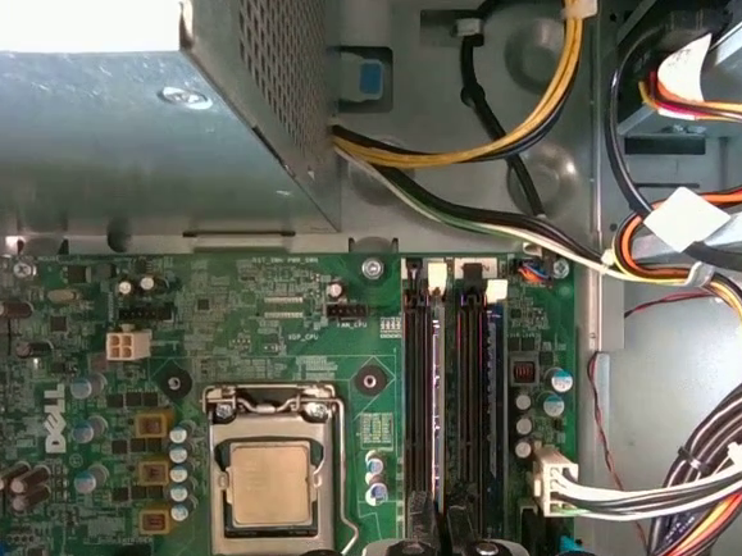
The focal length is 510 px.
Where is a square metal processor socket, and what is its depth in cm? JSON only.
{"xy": [269, 493], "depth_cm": 19.2}
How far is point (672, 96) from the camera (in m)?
0.145
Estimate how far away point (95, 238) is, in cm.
20.3
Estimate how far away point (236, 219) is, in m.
0.171
